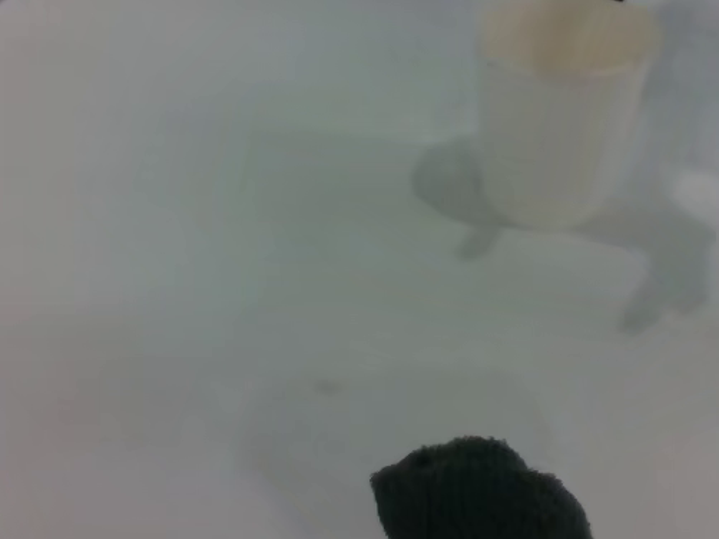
How far off is the white paper cup @ [563, 108] from whoever took this picture? Roughly is fine. Write numbers in words. three hundred twenty-three millimetres
how far away is the surface at [597, 344] from the white paper cup @ [563, 108]
Roughly is fine. Write numbers in words. eighty-eight millimetres
Say the depth of the surface at [40, 26]. Roughly is fine. Write numbers in words. five hundred seventeen millimetres
What's the camera depth reading for the surface at [597, 344]? Roughly is fine. Write numbers in words. three hundred twenty-seven millimetres
